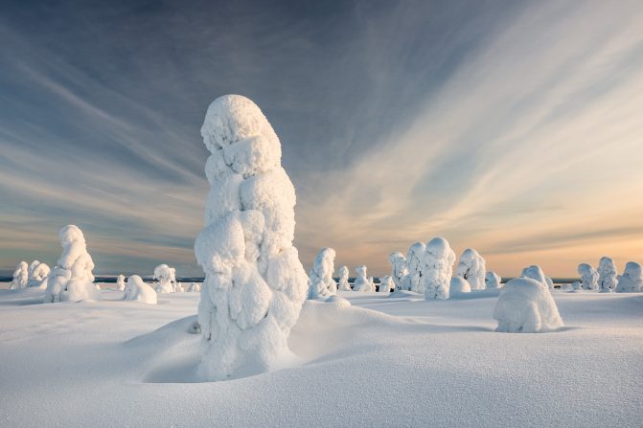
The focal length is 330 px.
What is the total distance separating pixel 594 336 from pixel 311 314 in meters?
5.67

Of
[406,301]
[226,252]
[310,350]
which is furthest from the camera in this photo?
[406,301]

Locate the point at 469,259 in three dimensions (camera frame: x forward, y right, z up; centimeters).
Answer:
(2867, 1277, -397)

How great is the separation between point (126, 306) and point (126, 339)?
9122 millimetres

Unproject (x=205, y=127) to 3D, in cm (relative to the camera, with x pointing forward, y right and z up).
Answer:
(681, -239, 178)

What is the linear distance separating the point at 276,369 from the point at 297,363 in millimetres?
548

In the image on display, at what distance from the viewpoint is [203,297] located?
659 centimetres

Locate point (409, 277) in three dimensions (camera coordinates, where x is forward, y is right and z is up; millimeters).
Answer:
(35245, 9365, -6710)

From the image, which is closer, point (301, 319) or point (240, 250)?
point (240, 250)

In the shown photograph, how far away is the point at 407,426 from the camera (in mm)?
3252

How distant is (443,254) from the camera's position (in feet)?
82.7

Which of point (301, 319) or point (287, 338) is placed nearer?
point (287, 338)

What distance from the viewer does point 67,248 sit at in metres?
19.1

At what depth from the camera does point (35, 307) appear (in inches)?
639

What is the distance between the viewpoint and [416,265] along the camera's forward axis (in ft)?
112

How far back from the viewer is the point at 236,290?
246 inches

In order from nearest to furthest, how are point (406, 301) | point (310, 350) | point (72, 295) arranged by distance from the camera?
point (310, 350) → point (72, 295) → point (406, 301)

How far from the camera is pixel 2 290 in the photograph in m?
28.6

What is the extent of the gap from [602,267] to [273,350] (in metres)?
45.0

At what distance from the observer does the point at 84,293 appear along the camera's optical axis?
19041 millimetres

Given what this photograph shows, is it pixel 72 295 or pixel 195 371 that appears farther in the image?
pixel 72 295

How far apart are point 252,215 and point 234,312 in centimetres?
184

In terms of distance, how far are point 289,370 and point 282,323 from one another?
1.56 meters
